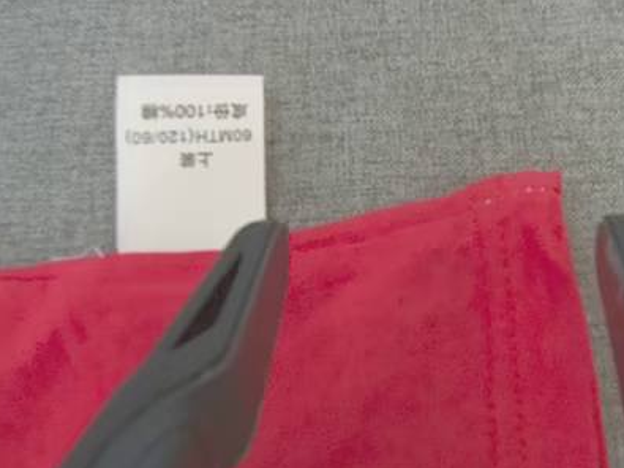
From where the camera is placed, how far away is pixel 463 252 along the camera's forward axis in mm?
148

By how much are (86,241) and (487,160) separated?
81 millimetres

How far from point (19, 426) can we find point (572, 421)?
0.098 meters

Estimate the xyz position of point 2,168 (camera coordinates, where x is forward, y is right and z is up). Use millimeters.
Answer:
(172, -61, 13)

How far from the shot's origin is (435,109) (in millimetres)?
160

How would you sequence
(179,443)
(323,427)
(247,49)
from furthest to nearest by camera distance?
1. (247,49)
2. (323,427)
3. (179,443)

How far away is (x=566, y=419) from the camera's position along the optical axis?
0.136m

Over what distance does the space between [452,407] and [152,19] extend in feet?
0.346

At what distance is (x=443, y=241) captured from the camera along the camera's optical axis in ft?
0.493

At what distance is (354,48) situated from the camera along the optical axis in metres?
0.168

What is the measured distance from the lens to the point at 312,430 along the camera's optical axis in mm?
145

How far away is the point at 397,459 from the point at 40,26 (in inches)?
4.74

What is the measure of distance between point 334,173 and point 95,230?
0.157ft

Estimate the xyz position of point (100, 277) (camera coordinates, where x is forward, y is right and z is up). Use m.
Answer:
(0.156, -0.039, -0.008)

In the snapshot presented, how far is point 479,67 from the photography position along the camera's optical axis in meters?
0.162

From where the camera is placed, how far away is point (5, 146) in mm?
174

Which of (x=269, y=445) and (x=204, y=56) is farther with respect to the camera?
(x=204, y=56)

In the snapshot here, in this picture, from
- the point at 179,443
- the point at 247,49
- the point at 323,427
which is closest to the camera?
the point at 179,443

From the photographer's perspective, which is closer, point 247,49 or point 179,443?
point 179,443

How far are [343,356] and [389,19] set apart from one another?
0.242 feet

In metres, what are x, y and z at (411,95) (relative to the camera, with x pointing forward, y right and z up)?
(0.162, 0.021, 0.029)

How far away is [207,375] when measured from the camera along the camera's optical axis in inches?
3.40
